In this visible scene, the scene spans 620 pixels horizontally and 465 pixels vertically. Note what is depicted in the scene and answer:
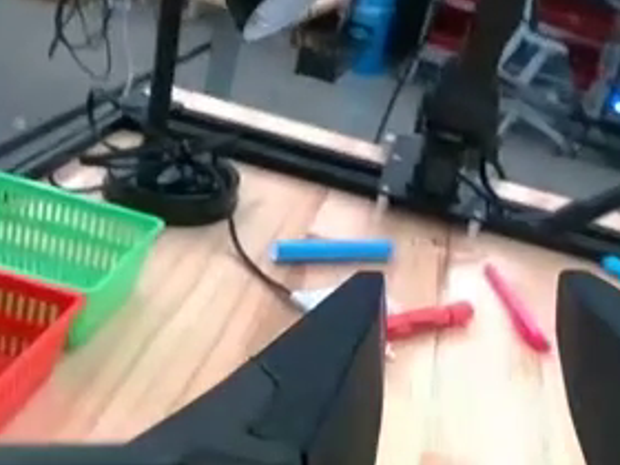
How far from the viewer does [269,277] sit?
0.625 meters

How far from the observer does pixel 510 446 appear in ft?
1.637

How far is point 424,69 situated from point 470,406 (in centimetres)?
430.9

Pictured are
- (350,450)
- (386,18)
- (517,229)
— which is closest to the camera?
(350,450)

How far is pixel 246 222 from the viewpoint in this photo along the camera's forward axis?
710 millimetres

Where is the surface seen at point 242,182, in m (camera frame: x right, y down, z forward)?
(-0.070, -0.055, 0.789)

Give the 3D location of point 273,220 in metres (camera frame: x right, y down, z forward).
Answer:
(-0.034, -0.013, 0.725)

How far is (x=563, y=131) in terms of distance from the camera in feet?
13.623

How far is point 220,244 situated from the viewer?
2.183 feet

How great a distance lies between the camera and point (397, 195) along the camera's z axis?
0.802 m

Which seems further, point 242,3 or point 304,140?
point 304,140

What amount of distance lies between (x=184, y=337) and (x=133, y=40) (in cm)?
303.2

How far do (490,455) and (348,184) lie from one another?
404 mm

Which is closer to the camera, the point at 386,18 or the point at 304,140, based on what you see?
the point at 304,140

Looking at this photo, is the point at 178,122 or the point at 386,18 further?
the point at 386,18

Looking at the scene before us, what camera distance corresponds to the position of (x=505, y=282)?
692 mm

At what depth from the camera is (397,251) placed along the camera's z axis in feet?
2.358

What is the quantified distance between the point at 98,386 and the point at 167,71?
32.9 cm

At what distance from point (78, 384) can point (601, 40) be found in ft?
14.220

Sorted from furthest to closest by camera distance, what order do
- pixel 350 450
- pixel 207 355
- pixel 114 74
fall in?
pixel 114 74, pixel 207 355, pixel 350 450

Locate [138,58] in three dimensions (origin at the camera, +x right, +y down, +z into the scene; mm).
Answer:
(-773, -801, 3374)

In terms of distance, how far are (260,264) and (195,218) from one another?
0.082 metres

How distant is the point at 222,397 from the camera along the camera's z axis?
69mm
